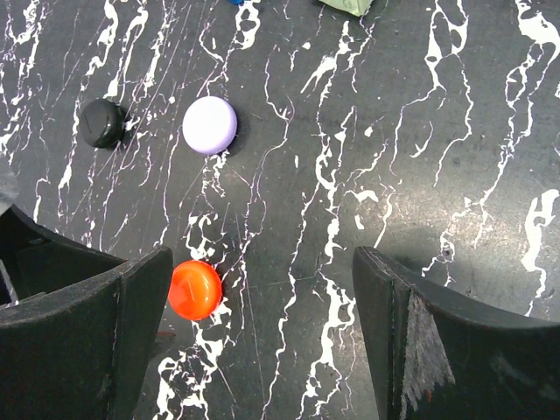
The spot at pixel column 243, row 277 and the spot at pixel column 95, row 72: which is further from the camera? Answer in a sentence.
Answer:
As for the spot at pixel column 243, row 277 and the spot at pixel column 95, row 72, the farther away is the spot at pixel column 95, row 72.
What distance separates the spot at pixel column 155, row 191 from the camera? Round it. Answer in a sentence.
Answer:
Along the camera's viewing axis, the spot at pixel column 155, row 191 is 33 centimeters out.
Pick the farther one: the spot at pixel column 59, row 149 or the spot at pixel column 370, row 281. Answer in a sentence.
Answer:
Of the spot at pixel column 59, row 149 and the spot at pixel column 370, row 281, the more remote from the camera is the spot at pixel column 59, row 149.
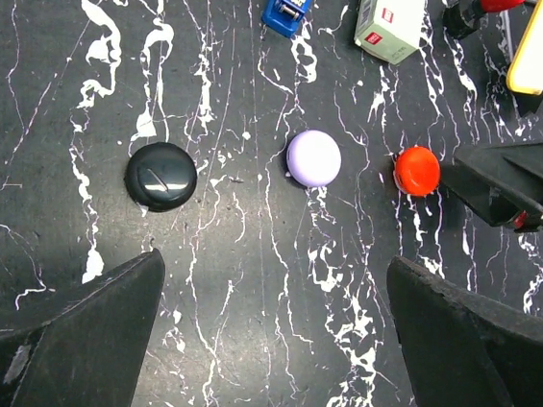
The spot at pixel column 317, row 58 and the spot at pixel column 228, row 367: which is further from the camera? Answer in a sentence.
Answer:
As for the spot at pixel column 317, row 58 and the spot at pixel column 228, row 367, the farther away is the spot at pixel column 317, row 58.
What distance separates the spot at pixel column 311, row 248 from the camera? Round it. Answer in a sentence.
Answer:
Along the camera's viewing axis, the spot at pixel column 311, row 248 is 33 centimeters out.
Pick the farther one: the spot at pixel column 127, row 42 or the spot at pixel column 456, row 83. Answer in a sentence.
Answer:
Of the spot at pixel column 127, row 42 and the spot at pixel column 456, row 83, the more remote from the camera is the spot at pixel column 456, row 83.
